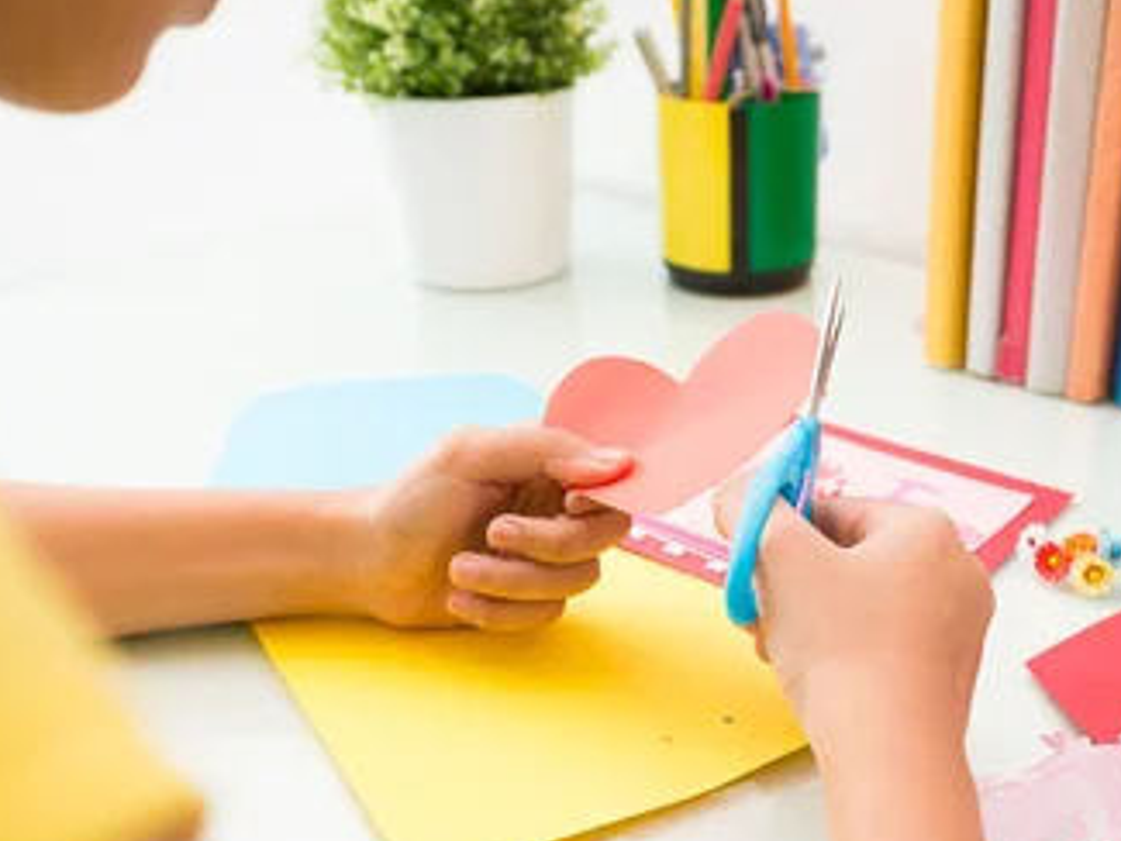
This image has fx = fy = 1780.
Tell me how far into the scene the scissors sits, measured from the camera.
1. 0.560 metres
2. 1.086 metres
1
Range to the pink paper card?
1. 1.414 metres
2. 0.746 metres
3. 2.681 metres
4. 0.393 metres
2
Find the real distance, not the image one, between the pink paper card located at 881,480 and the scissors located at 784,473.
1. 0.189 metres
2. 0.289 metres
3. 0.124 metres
1
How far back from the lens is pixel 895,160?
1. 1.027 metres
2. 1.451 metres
1
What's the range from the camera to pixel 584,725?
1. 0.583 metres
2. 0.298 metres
1
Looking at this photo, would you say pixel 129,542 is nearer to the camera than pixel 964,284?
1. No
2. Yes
2
